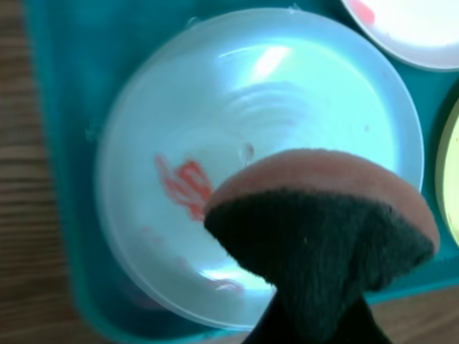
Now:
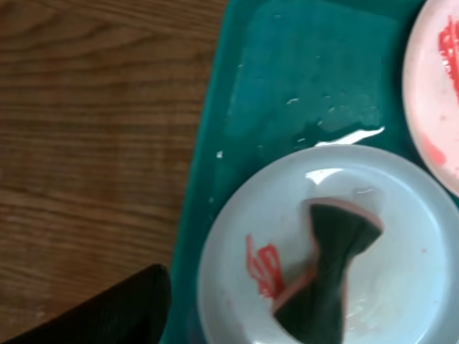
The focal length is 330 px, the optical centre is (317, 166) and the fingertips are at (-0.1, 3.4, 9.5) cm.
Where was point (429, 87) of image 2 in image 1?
out of view
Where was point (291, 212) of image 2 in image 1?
[206, 114]
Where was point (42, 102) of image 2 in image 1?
out of view
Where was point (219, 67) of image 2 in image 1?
out of view
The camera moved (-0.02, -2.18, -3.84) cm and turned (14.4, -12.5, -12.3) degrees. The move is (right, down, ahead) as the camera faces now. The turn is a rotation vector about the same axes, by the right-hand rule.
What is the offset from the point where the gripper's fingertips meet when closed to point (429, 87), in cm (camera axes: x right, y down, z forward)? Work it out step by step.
Same point in image 1: out of view, so can't triangulate
Estimated depth ≈ 23.2 cm
Right of the camera = (x − centre x) × depth / focal length = (429 − 317) × 23.2 / 330 = 7.9 cm
Down from the camera = (y − centre y) × depth / focal length = (87 − 166) × 23.2 / 330 = -5.6 cm
Offset = (right, down, depth) − fingertips = (7.9, -5.6, 23.2) − (-0.1, 3.4, 9.5) = (8.0, -9.0, 13.7) cm
If I closed now, would that point be between the fingertips? no
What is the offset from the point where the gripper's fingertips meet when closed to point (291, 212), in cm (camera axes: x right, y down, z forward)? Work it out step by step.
Same point in image 1: (206, 114)
Lens distortion: small
With the camera's turn undone = (206, 114) rotated by (-14.4, 12.5, 12.3) degrees = (287, 184)
Parallax in y = 184 − 212 = -28 px
Pixels from centre = 184 − 166 = 18 px
Depth = (focal length × move down − pixels from centre × move ahead) / parallax = (330 × (-2.18) − 18 × (-3.84)) / (-28) = (-719.4 − (-69.12)) / (-28) = -650.28 / (-28) = 23.2 cm
Right of the camera = (x − centre x) × depth / focal length = (291 − 317) × 23.2 / 330 = -1.8 cm
Down from the camera = (y − centre y) × depth / focal length = (212 − 166) × 23.2 / 330 = 3.2 cm
Offset = (right, down, depth) − fingertips = (-1.8, 3.2, 23.2) − (-0.1, 3.4, 9.5) = (-1.7, -0.2, 13.7) cm
If I closed now, would that point be between the fingertips? no
